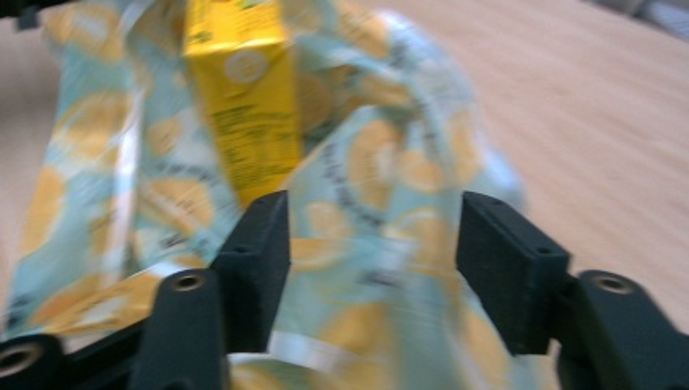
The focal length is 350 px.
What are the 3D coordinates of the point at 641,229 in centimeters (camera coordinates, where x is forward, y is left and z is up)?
(21.7, -18.4, -2.2)

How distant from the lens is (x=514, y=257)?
0.08 meters

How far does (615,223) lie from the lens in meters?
0.22

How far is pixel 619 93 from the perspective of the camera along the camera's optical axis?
0.30 m

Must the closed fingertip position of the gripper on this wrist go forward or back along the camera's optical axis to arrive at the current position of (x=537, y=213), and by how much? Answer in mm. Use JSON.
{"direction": "forward", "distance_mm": 110}

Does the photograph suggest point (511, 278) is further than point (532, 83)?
No

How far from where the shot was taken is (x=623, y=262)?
20.3 cm

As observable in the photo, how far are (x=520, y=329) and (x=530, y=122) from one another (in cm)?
24.6

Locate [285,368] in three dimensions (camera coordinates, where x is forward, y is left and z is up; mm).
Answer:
(155, 26, -76)

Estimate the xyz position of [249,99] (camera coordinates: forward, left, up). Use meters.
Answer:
(0.162, 0.043, 0.043)

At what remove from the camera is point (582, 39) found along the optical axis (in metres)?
0.36

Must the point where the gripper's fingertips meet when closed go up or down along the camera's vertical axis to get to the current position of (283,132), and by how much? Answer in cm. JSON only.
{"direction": "up", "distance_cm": 3.8}

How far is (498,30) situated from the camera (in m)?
0.37

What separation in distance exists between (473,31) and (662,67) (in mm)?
176

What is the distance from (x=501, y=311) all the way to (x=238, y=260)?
0.198ft

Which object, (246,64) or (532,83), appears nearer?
(246,64)

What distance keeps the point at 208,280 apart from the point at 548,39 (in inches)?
16.32

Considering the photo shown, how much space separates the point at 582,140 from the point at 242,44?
0.837 feet

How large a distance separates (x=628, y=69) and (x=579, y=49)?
46mm

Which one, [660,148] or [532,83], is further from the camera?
[532,83]

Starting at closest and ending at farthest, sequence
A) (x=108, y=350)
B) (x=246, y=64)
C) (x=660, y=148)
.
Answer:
1. (x=108, y=350)
2. (x=246, y=64)
3. (x=660, y=148)

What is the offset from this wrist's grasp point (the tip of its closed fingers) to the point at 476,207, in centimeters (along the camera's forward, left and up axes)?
(-2.0, -2.6, 0.3)

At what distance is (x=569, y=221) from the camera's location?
21.9 centimetres

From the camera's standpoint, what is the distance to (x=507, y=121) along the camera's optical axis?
27.8 centimetres

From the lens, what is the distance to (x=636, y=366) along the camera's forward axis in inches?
1.90

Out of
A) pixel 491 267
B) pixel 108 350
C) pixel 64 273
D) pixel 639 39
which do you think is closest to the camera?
pixel 108 350

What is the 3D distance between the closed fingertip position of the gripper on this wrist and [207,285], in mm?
59
